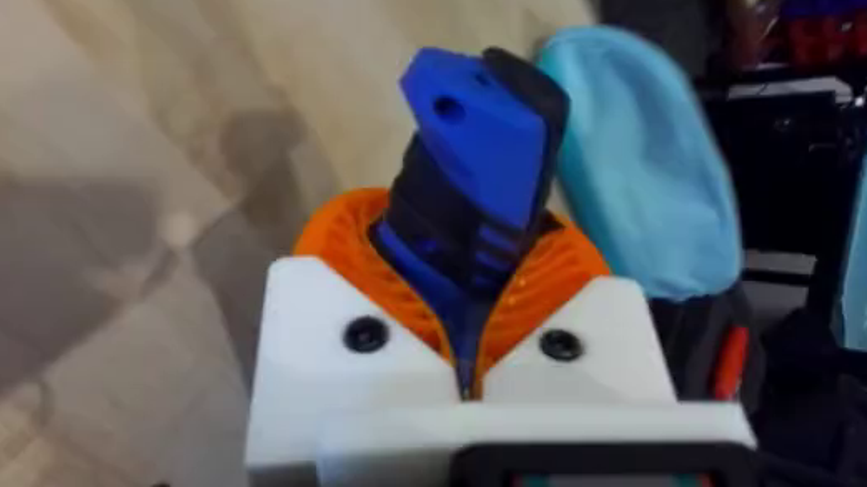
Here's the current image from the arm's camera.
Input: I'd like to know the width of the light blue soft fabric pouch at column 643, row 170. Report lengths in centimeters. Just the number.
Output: 9.8
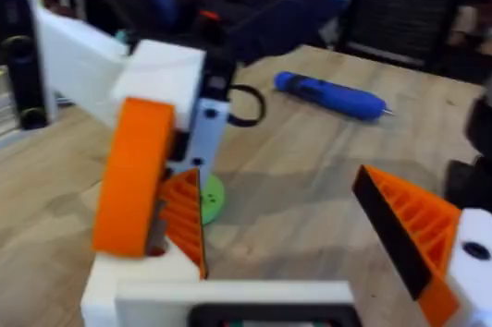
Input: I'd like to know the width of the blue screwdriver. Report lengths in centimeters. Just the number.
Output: 4.3
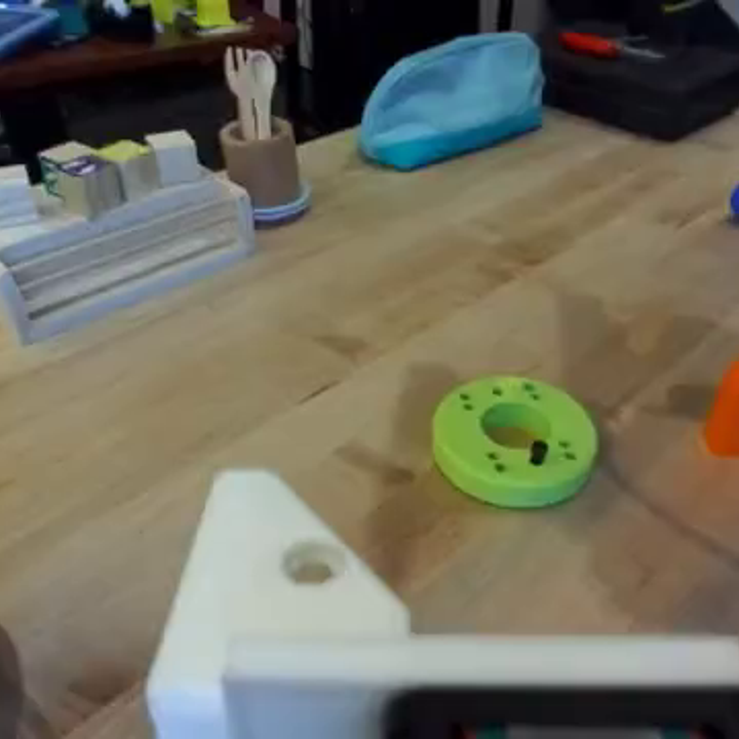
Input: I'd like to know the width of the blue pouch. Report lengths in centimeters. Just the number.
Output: 9.7
